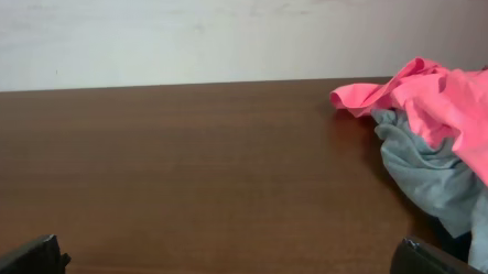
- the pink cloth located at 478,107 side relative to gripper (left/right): Right.
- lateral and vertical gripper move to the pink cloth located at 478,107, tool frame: Right by 25.2 cm, then down by 6.2 cm.
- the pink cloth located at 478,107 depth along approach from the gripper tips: 26.2 cm.
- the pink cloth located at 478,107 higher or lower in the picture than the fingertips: Higher.
